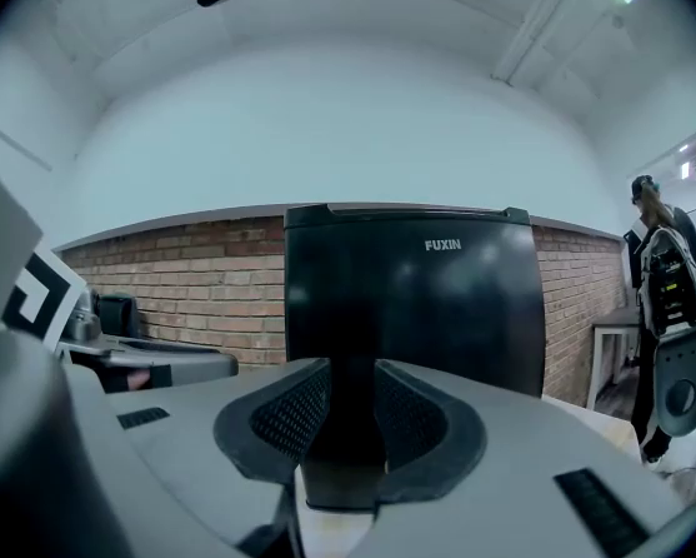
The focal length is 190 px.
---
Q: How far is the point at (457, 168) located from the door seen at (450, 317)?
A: 752 mm
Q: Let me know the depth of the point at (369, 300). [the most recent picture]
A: 226 mm
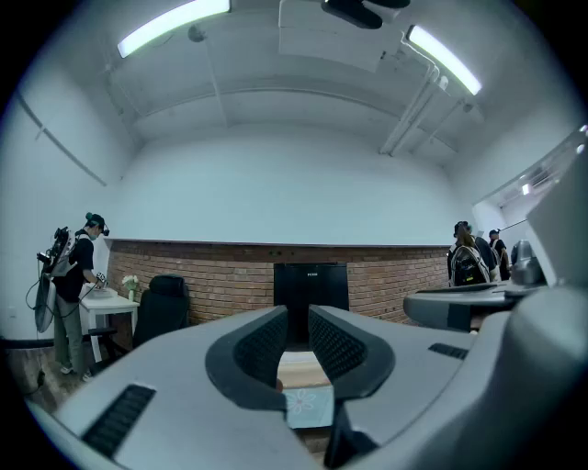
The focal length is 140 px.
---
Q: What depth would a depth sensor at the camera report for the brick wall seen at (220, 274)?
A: 1130 mm
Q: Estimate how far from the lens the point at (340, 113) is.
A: 1432 mm
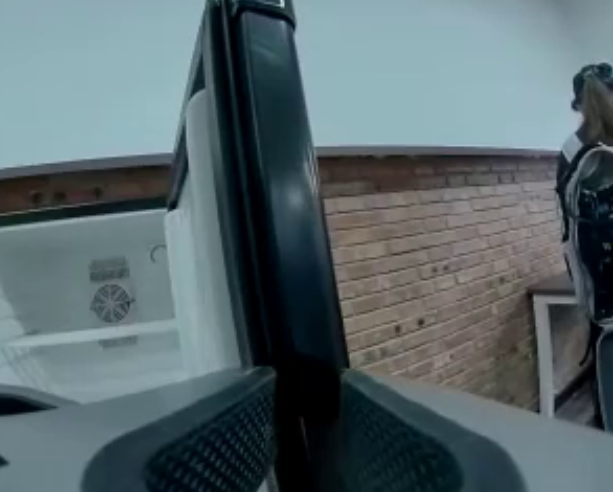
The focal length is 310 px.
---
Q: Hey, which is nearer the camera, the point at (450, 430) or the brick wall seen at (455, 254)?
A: the point at (450, 430)
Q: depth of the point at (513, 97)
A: 1306 mm
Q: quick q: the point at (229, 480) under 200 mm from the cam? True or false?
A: true
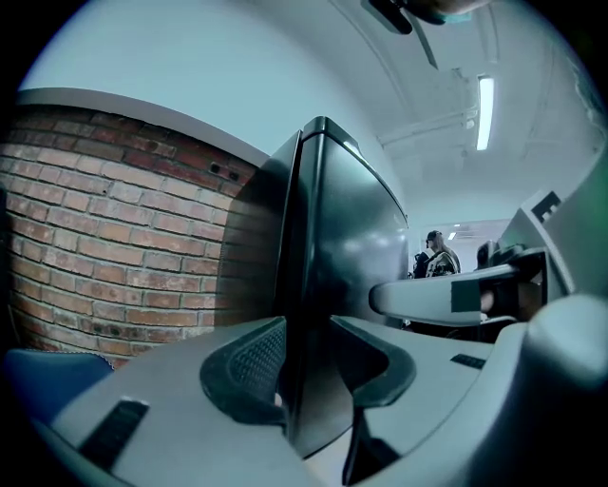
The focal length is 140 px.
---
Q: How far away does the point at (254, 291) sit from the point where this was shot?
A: 154 mm
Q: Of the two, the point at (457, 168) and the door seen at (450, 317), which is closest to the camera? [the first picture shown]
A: the door seen at (450, 317)
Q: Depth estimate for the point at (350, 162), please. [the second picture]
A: 1487 mm
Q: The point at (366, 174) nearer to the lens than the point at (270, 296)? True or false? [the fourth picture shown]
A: false
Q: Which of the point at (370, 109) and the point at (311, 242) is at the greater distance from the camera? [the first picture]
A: the point at (370, 109)
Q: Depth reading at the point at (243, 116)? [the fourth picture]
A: 375 mm
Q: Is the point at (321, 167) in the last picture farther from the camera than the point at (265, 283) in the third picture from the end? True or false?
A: false
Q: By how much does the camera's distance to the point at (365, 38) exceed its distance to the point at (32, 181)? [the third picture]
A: 266 mm
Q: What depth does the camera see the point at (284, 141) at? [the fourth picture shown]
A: 502 mm
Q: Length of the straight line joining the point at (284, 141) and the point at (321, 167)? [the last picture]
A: 521 mm
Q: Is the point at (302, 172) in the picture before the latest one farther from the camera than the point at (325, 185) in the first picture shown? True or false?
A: false
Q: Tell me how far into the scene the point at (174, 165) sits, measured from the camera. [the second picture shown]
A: 1277 mm
